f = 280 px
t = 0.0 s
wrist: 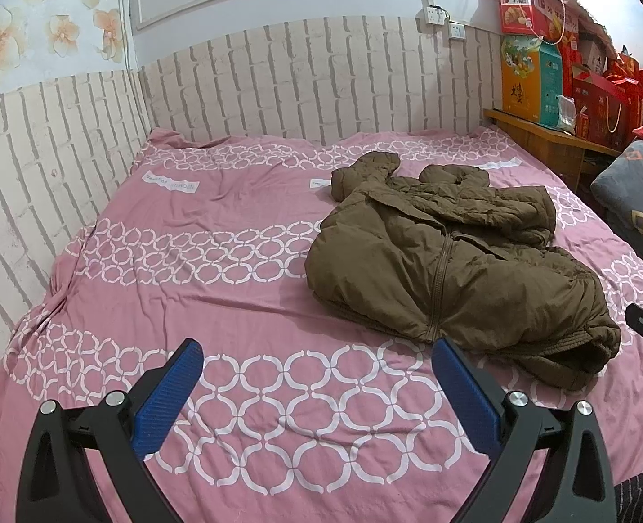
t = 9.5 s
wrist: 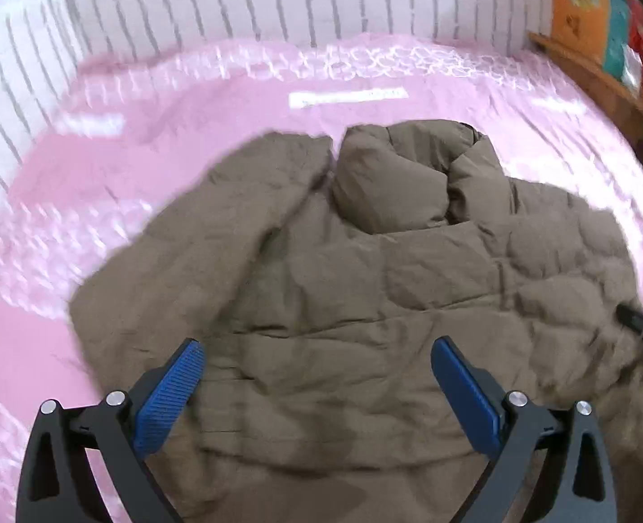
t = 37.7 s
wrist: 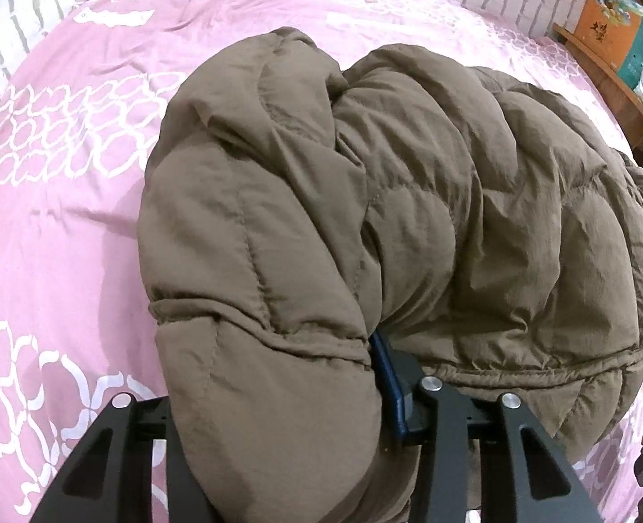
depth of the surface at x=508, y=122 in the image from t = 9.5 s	38.5 centimeters
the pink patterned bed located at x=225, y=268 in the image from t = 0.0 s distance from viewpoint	52.5 centimeters
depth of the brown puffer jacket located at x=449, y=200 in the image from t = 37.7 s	11.7 centimeters
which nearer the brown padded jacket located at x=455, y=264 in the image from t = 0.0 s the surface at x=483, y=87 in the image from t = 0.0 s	the brown padded jacket located at x=455, y=264 in the image from t = 0.0 s
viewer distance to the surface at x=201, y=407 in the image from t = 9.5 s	17.1 centimeters
